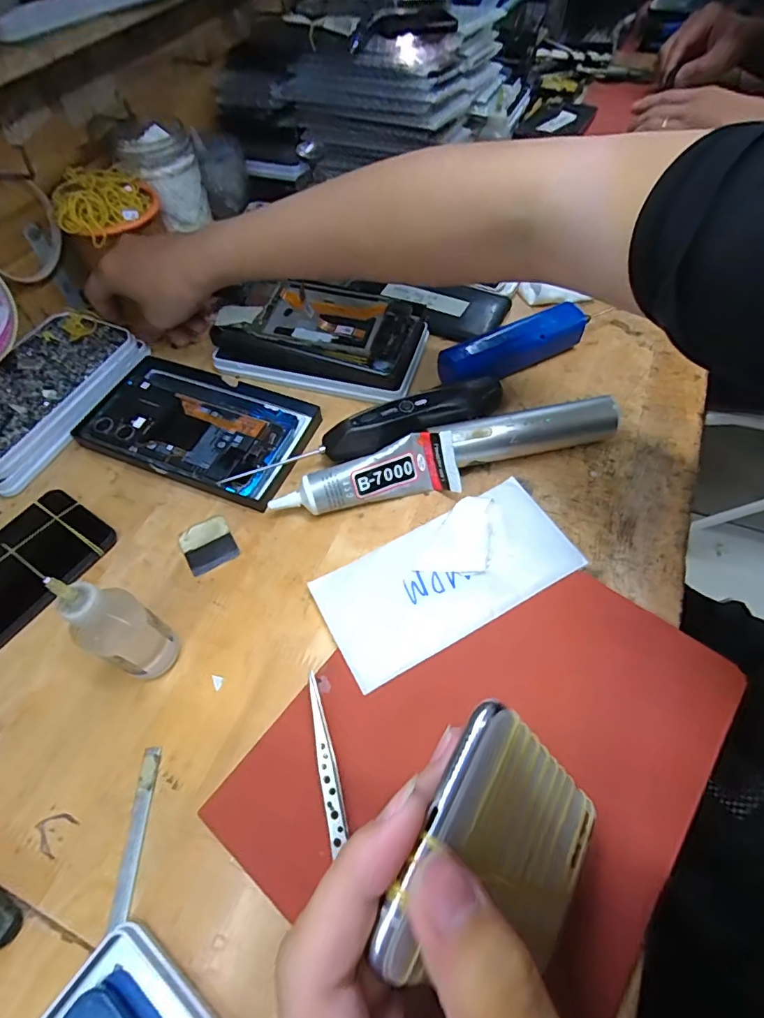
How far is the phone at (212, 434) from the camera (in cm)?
40.6
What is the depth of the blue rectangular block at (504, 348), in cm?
42.6
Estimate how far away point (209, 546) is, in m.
0.353
